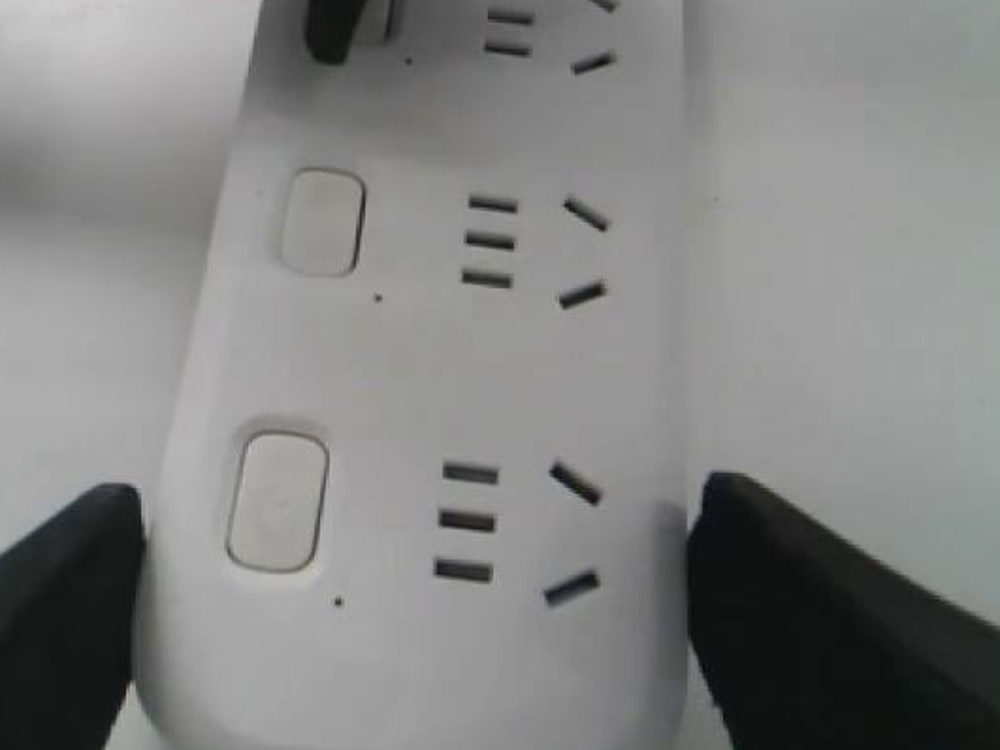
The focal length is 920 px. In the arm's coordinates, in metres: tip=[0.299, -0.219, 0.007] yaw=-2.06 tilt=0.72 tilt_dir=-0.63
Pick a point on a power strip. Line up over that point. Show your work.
Power strip: pixel (432, 381)
Spot straight below the gripper: (422, 584)
Offset right in the image ≈ 0.001 m
Offset up in the image ≈ 0.024 m
Image right, in the arm's axes = (cos(yaw), sin(yaw)) = (cos(-2.06), sin(-2.06)) = (-0.470, -0.883)
Image up, in the arm's axes = (-sin(yaw), cos(yaw)) = (0.883, -0.470)
Move = offset right × image right + offset up × image up = 0.001 × (-0.470, -0.883) + 0.024 × (0.883, -0.470) = (0.021, -0.012) m
Target = tip + move = (0.299, -0.219) + (0.021, -0.012) = (0.320, -0.231) m
Distance to move = √(0.021² + (-0.012)²) = 0.024 m
Lined up to begin with (within 0.02 m)? 0.024 ≥ 0.02, so no
